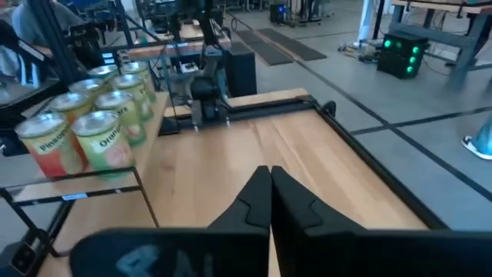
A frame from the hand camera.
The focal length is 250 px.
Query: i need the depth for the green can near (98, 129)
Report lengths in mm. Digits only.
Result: 369
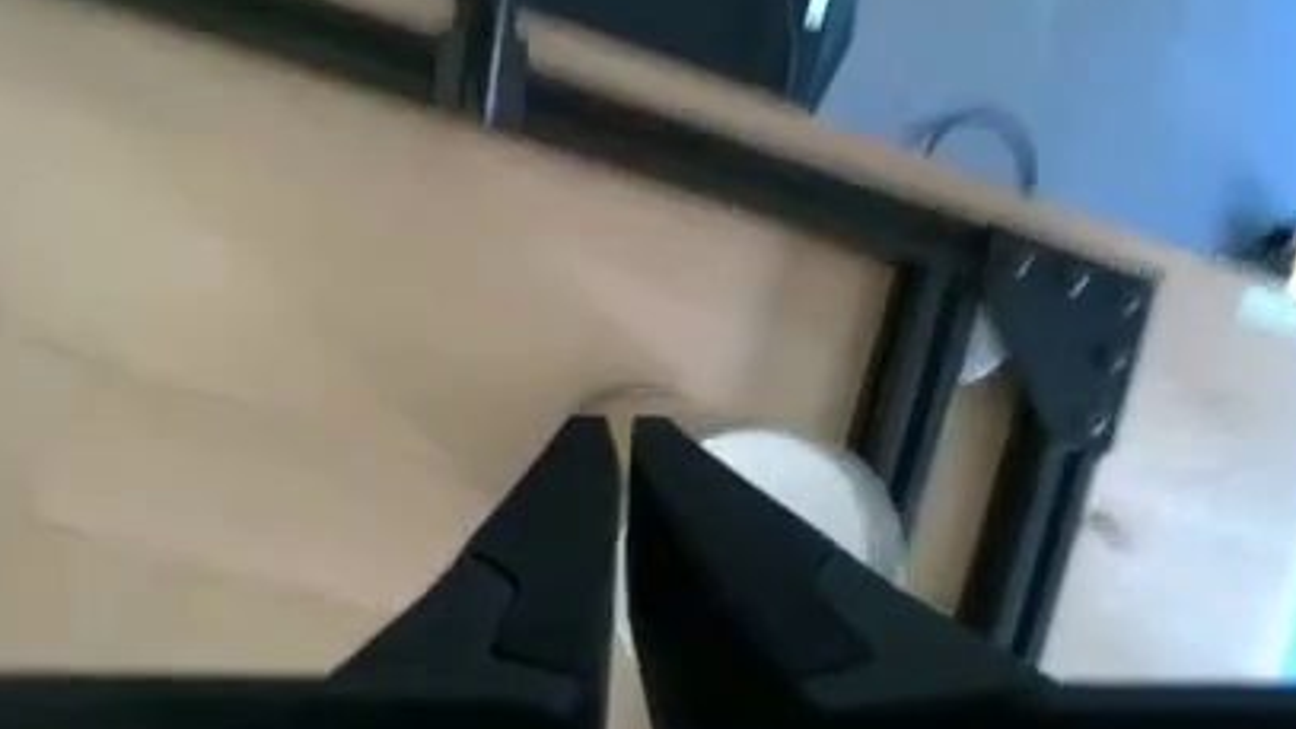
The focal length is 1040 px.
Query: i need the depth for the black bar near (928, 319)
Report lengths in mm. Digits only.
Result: 324
